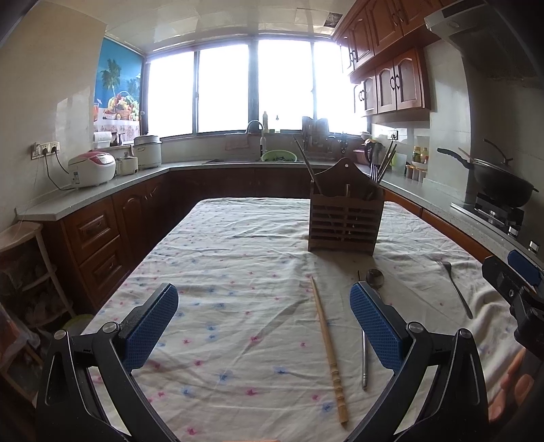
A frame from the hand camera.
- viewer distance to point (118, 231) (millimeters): 986
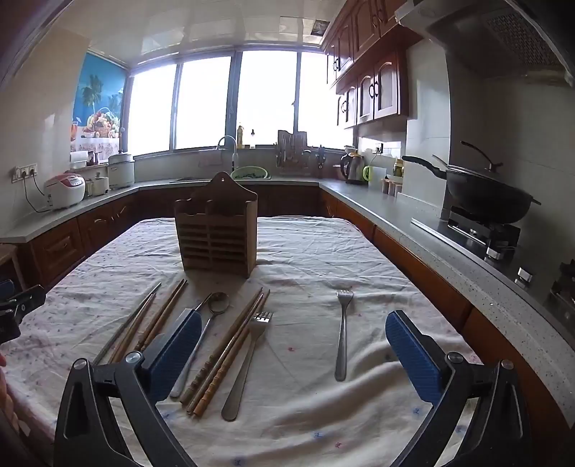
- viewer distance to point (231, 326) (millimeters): 281
